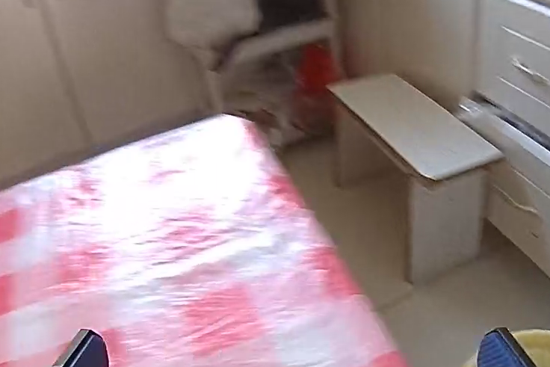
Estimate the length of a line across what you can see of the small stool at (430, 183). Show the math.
Actual span ~ 44.0 cm
Opposite edges: (356, 79), (478, 250)
Span in the image = sqrt((478 - 356)**2 + (250 - 79)**2) = 210 px
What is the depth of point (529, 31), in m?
0.615
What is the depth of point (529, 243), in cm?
75.2
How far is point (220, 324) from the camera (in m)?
0.334
